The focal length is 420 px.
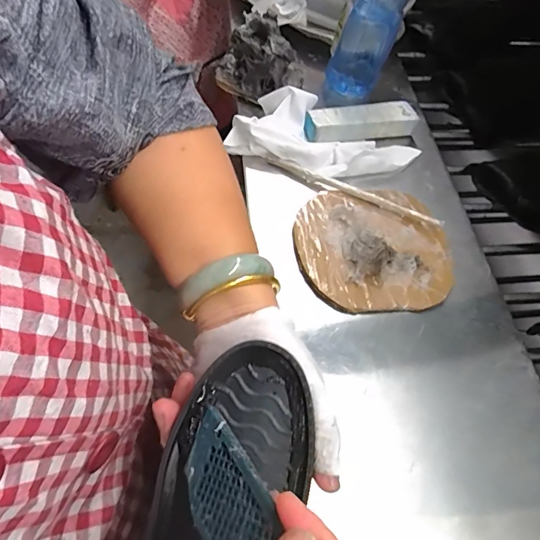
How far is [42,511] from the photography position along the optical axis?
0.625 feet

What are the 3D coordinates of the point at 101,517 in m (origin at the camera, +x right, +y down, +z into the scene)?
(-0.097, 0.143, 0.243)

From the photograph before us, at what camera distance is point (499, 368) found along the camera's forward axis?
36.4 cm

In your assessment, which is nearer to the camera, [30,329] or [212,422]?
[30,329]

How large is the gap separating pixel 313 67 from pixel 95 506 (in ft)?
1.910

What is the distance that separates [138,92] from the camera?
25.8 centimetres

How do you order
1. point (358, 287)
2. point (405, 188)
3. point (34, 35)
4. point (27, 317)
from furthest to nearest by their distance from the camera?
1. point (405, 188)
2. point (358, 287)
3. point (34, 35)
4. point (27, 317)

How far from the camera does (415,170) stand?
1.628 feet

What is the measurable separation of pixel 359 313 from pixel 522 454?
16.6cm

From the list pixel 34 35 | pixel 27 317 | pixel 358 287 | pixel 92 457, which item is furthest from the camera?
pixel 358 287

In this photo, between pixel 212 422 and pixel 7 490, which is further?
pixel 212 422

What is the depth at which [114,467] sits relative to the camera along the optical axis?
258 mm

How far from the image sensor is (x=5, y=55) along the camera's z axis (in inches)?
6.69

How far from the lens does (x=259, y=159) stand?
1.557 ft

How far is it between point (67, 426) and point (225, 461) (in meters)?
0.072

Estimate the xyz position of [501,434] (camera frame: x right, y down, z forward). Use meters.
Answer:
(0.185, 0.132, 0.338)

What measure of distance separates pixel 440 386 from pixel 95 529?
27.4cm

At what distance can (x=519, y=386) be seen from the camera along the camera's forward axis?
1.174 feet

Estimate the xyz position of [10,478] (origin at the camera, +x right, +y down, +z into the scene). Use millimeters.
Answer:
(-102, 82, 165)

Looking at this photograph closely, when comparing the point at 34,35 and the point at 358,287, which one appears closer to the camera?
the point at 34,35

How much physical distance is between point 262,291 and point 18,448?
0.513ft

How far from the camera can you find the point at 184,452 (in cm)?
20.9

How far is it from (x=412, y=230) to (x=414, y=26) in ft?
1.459
